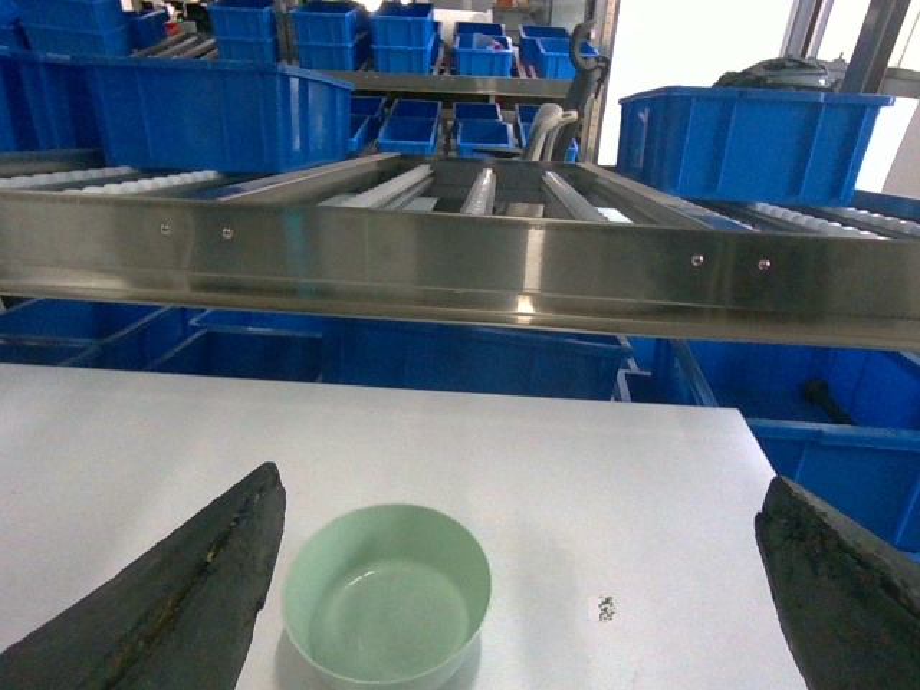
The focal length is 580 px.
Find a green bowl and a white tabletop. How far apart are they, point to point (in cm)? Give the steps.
Green bowl: pixel (385, 590), depth ≈ 38.3 cm
White tabletop: pixel (604, 476), depth ≈ 50.1 cm
Offset in the image plane ≈ 18.0 cm
Depth offset = 50.1 - 38.3 = 11.8 cm
Total distance = √(offset in the image plane² + depth offset²) = √(18.0² + 11.8²) = 21.5 cm
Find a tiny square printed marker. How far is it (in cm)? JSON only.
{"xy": [604, 608], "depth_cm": 38.0}
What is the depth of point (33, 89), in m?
0.928
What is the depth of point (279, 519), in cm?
10.2
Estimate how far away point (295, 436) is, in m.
0.524
